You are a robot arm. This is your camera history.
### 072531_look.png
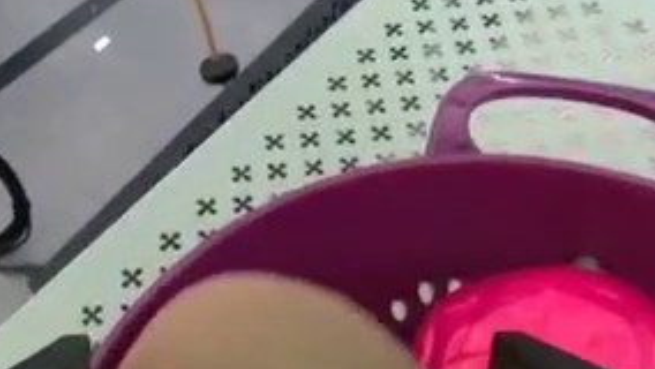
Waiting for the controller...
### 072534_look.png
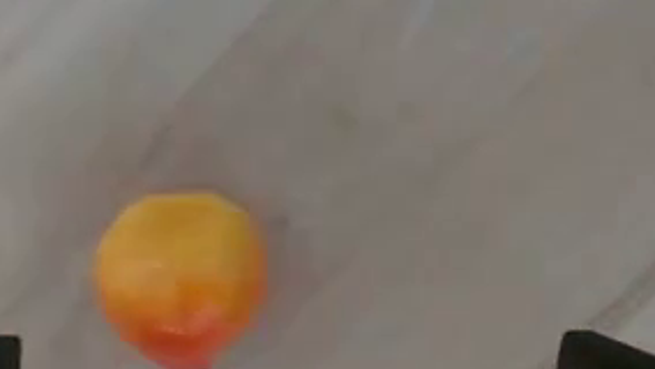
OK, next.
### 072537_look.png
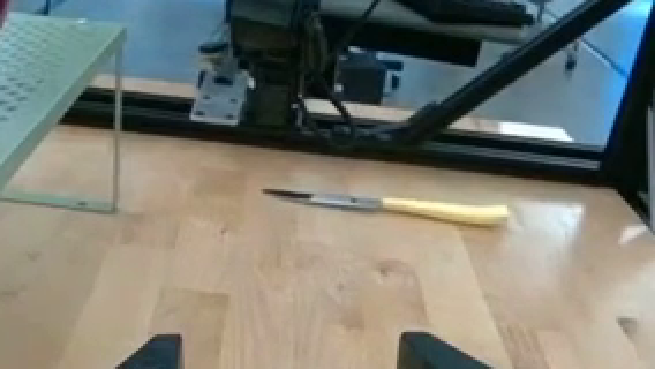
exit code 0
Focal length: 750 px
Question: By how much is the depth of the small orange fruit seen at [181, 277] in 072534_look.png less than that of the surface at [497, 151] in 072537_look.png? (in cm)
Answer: 69.6

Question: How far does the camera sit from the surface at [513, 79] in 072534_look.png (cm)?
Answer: 15.4

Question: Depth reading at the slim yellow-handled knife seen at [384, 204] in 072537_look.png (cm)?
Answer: 68.7

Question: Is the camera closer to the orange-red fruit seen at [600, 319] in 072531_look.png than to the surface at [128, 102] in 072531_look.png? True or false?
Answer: true

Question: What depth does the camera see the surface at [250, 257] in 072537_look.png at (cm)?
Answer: 57.3

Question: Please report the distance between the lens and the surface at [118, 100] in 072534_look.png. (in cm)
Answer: 14.3

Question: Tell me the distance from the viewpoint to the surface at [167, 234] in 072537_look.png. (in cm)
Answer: 58.7

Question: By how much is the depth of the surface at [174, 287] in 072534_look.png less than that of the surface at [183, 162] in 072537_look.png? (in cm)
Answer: 59.0

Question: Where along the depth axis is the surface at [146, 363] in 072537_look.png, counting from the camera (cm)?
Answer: 9.1

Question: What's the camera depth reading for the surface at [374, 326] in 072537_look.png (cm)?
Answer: 51.5

